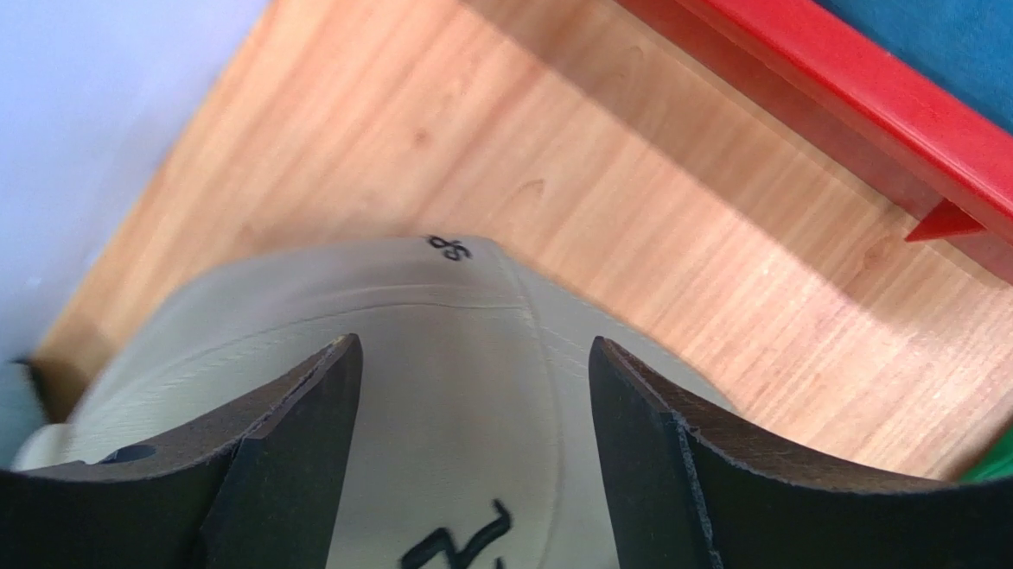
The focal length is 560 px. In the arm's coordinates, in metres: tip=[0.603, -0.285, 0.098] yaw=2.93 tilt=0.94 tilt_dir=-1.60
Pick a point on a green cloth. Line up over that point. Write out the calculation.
Green cloth: at (998, 462)
Spot straight below the gripper: (510, 342)
Gap right in the picture: about 0.161 m
Gap up in the picture: about -0.038 m
Picture right, in the arm's axes = (cos(yaw), sin(yaw)) = (cos(2.93), sin(2.93)) = (-0.978, 0.210)
Picture up, in the arm's axes = (-sin(yaw), cos(yaw)) = (-0.210, -0.978)
Move = gap right * picture right + gap up * picture up = 0.161 * (-0.978, 0.210) + (-0.038) * (-0.210, -0.978) = (-0.149, 0.071) m
Target = tip + move = (0.603, -0.285) + (-0.149, 0.071) = (0.454, -0.214) m
Length of the move = sqrt((-0.149)^2 + 0.071^2) = 0.165 m
Lined up already (within 0.02 m)? 0.165 >= 0.02, so no
